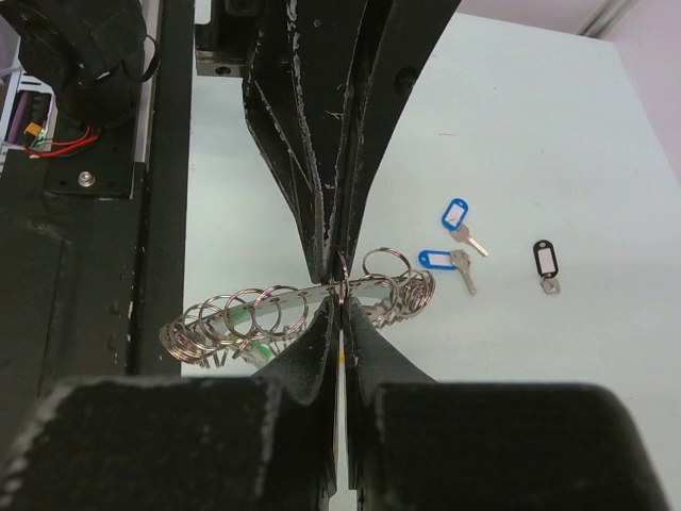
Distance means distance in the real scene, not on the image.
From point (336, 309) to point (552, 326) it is 413 mm.
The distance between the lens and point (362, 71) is 129 mm.
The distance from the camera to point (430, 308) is 433 mm.
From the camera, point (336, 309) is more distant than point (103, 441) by 98 mm.
